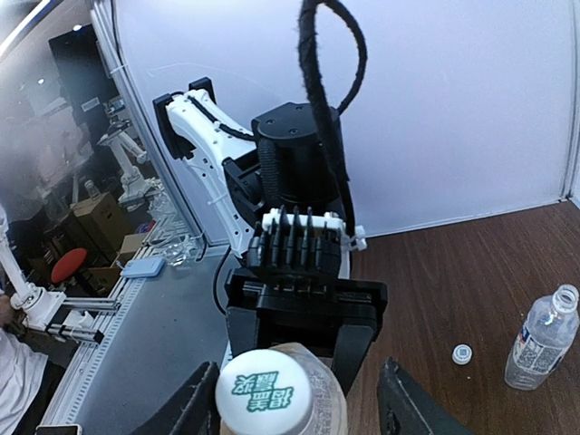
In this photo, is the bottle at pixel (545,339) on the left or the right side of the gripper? right
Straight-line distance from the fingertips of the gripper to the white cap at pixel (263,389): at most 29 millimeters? yes
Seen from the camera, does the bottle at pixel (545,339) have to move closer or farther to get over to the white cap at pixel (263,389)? closer
